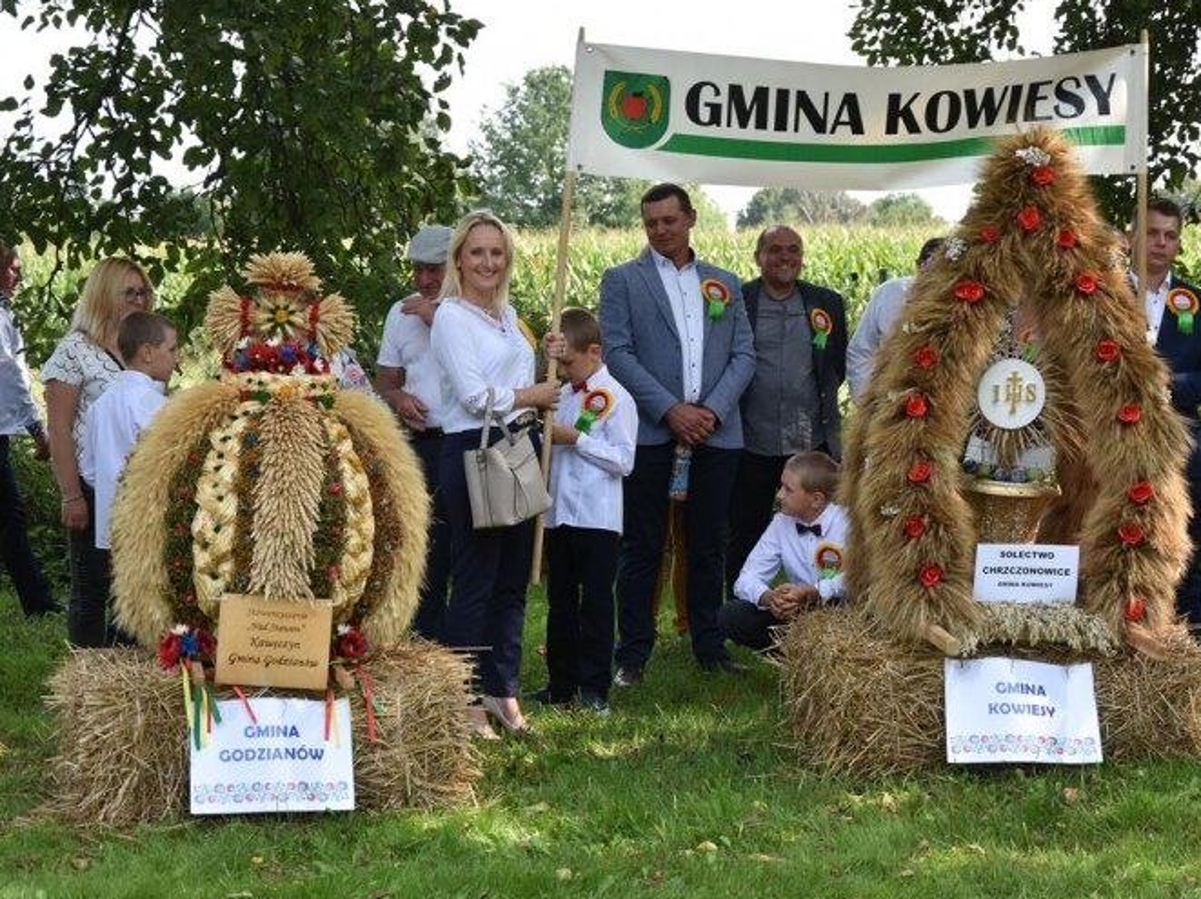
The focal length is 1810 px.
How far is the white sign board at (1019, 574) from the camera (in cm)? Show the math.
Edge pixels: (973, 573), (1078, 573)
True size ≈ 37.2 cm
Apparent size = 1078 - 973 = 105 px
Distance from the camera = focal length × true size / apparent size = 1810 × 37.2 / 105 = 641.3 cm
